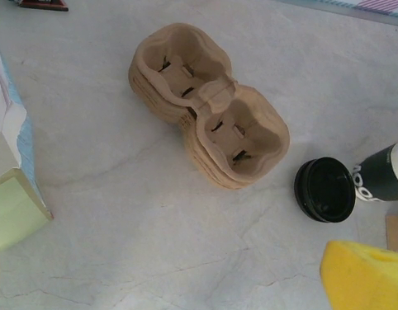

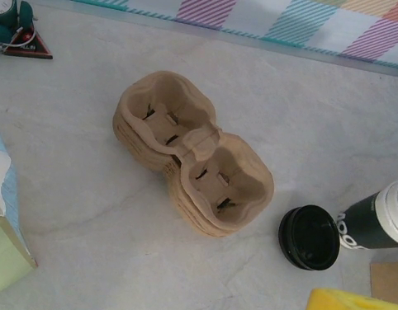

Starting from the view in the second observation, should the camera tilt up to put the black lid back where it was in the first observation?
No.

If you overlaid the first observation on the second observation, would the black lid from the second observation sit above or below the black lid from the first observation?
Below.

